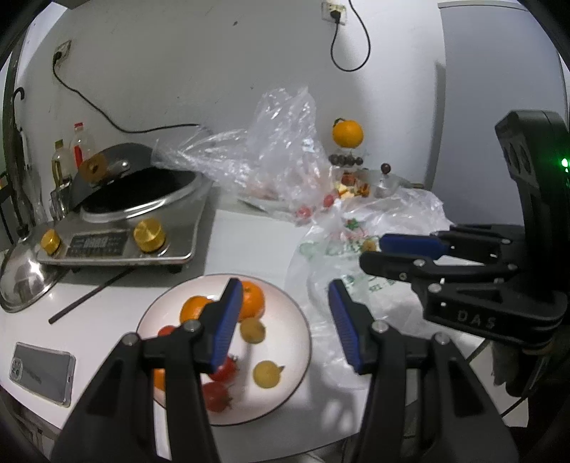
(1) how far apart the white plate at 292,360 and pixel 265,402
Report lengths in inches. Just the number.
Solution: 1.9
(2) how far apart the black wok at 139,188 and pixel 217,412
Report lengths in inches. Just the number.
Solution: 14.2
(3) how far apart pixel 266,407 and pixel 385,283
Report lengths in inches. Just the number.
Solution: 9.3
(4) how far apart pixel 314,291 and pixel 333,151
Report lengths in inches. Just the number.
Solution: 21.5
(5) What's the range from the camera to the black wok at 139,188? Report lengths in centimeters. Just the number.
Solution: 32.3
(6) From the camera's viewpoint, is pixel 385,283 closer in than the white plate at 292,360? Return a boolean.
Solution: False
